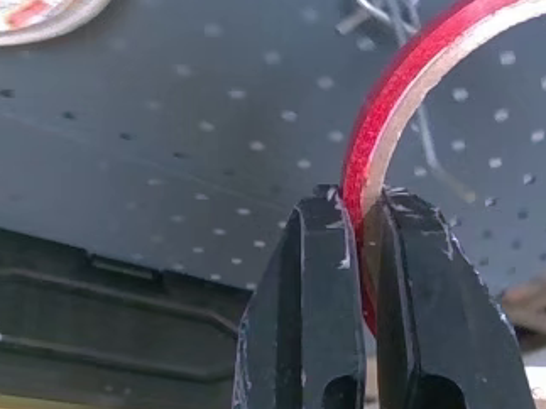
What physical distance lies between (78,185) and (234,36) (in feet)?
0.39

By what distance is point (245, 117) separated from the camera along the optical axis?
28.7 cm

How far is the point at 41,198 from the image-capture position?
1.080 ft

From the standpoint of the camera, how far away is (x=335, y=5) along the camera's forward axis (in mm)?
238

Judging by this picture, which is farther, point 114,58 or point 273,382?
point 114,58

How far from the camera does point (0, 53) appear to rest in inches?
9.85

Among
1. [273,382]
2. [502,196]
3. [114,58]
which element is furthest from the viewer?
[502,196]

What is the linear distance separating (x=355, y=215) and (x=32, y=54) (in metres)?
0.17

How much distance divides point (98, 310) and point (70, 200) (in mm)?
63

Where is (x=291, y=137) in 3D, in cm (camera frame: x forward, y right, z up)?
(29.9, 0.8, 3.0)

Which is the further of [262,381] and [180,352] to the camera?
[180,352]

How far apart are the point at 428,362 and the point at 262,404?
0.02 m

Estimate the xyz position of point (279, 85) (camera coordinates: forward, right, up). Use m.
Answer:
(0.271, 0.002, 0.048)

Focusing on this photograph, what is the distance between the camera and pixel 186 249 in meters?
0.38

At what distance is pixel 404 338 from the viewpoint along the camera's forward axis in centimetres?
9.1

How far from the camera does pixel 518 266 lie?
1.350 ft

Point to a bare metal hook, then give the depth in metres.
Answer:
[371,7], 0.231 metres

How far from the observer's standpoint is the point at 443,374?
0.279ft
